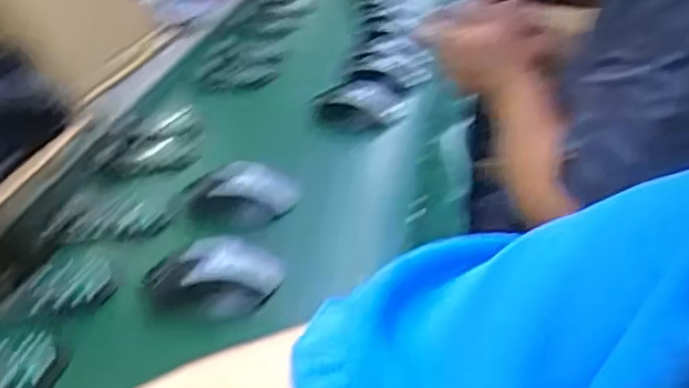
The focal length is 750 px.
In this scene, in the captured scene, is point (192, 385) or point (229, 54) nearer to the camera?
point (192, 385)

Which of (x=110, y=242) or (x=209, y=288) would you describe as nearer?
(x=209, y=288)

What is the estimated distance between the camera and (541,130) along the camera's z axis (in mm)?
726

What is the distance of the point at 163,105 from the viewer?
41.21 inches

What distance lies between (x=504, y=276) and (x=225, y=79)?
938mm

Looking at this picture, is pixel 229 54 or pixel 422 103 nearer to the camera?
pixel 422 103

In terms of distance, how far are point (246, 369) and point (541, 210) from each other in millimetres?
515

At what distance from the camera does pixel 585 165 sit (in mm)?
655

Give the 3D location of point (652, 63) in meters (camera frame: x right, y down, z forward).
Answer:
(0.257, -0.108, 0.620)

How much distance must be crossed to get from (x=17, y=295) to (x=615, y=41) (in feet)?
1.871

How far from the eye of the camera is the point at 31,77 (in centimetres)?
68.7

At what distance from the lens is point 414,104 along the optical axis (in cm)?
104.9

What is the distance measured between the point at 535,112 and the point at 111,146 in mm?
486

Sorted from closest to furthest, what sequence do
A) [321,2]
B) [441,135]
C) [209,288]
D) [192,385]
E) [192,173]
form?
[192,385], [209,288], [192,173], [441,135], [321,2]

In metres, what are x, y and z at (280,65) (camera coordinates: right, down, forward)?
(-0.099, -0.199, 1.177)

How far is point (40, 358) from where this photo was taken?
22.71 inches

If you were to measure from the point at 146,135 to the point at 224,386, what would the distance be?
2.161ft

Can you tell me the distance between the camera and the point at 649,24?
0.625 metres

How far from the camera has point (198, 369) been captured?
320 millimetres

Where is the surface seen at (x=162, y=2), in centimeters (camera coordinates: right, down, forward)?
(-35.6, -37.4, 148.4)

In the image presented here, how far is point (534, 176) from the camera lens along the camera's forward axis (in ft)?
2.483

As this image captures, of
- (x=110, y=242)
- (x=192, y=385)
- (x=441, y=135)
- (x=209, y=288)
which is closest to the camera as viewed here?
(x=192, y=385)

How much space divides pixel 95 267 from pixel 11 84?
0.177 meters
